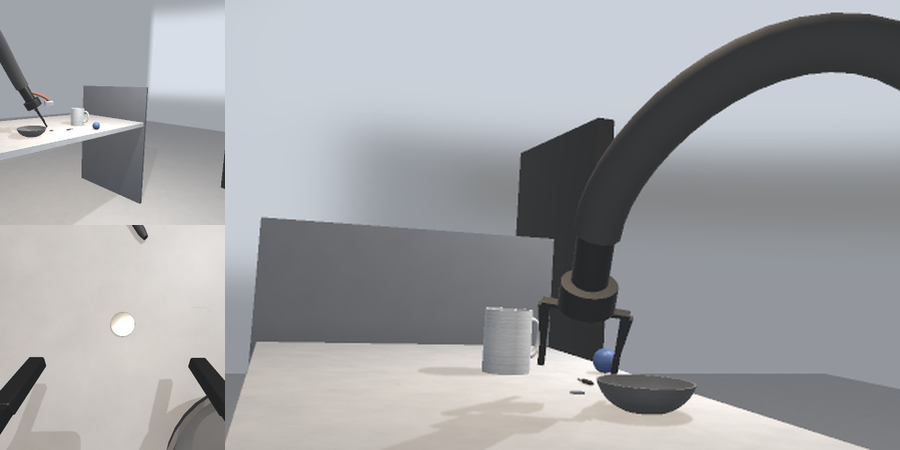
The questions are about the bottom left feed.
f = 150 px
The z-distance from the camera to the bowl at x=216, y=448 is 4.5 inches.
The coin at x=122, y=324 lies at roughly 5.0 inches from the camera.
Looking through the camera, point x=155, y=406 is about 4.9 inches away.
The estimated depth of point x=11, y=351 from the camera is 5.7 inches.
